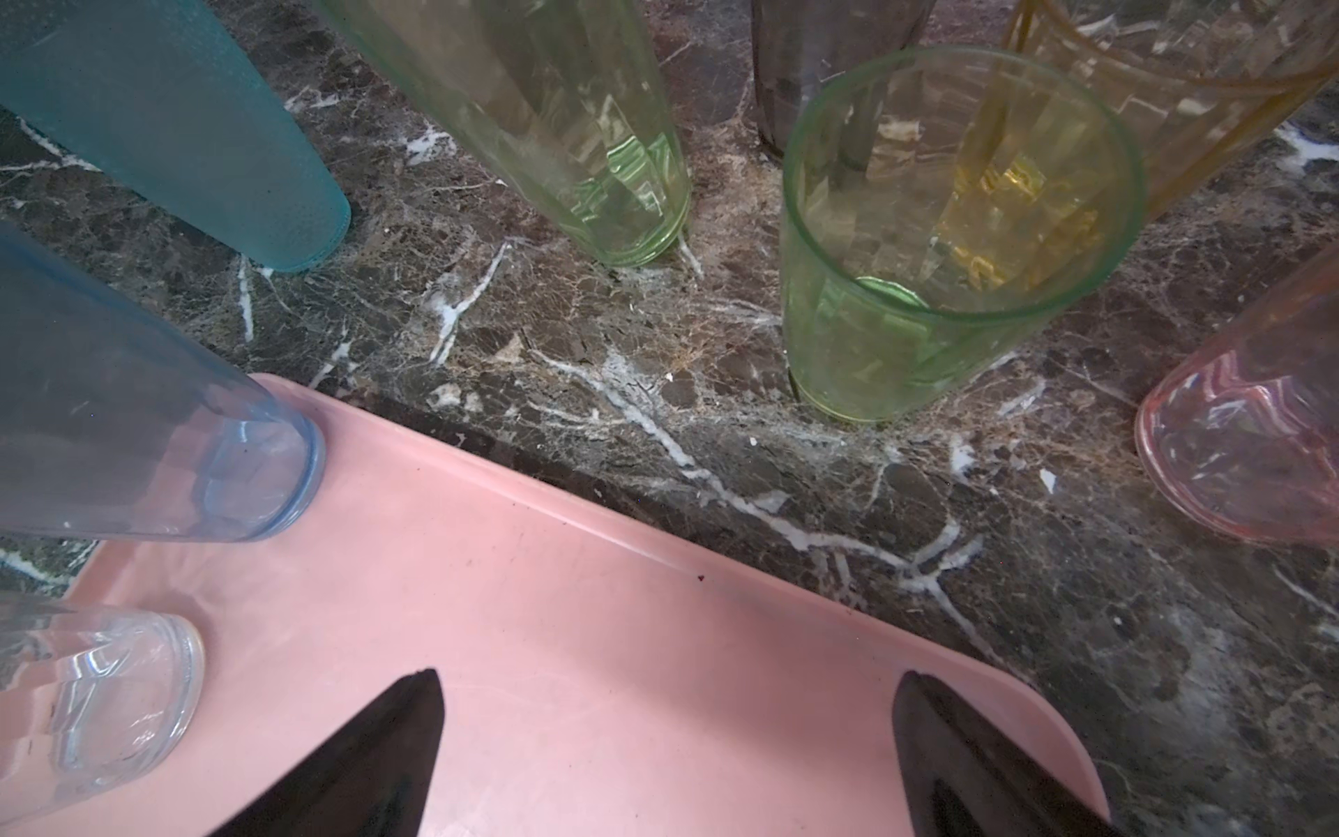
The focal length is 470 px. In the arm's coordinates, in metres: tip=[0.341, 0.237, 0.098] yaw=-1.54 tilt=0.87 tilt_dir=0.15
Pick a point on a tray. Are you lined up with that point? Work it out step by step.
Tray: pixel (667, 695)
Where the gripper would land if it went straight down: (692, 675)
Error right in the picture ≈ -0.009 m
Error up in the picture ≈ -0.007 m
Picture right, in the arm's axes = (cos(yaw), sin(yaw)) = (cos(-1.54), sin(-1.54)) = (0.031, -1.000)
Picture up, in the arm's axes = (-sin(yaw), cos(yaw)) = (1.000, 0.031)
Move = error right · picture right + error up · picture up = -0.009 · (0.031, -1.000) + (-0.007) · (1.000, 0.031) = (-0.007, 0.009) m
Target = tip + move = (0.341, 0.237) + (-0.007, 0.009) = (0.334, 0.246) m
Distance to move = √((-0.007)² + 0.009²) = 0.011 m
Lined up (within 0.02 m)? 0.011 < 0.02, so yes
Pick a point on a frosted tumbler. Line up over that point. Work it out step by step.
Frosted tumbler: pixel (150, 446)
Where the gripper would land if it went straight down: (692, 675)
Error right in the picture ≈ -0.164 m
Error up in the picture ≈ 0.065 m
Picture right, in the arm's axes = (cos(yaw), sin(yaw)) = (cos(-1.54), sin(-1.54)) = (0.031, -1.000)
Picture up, in the arm's axes = (-sin(yaw), cos(yaw)) = (1.000, 0.031)
Move = error right · picture right + error up · picture up = -0.164 · (0.031, -1.000) + 0.065 · (1.000, 0.031) = (0.060, 0.166) m
Target = tip + move = (0.341, 0.237) + (0.060, 0.166) = (0.401, 0.403) m
Distance to move = √(0.060² + 0.166²) = 0.177 m
Lined up before moving (within 0.02 m)? 0.177 ≥ 0.02, so no
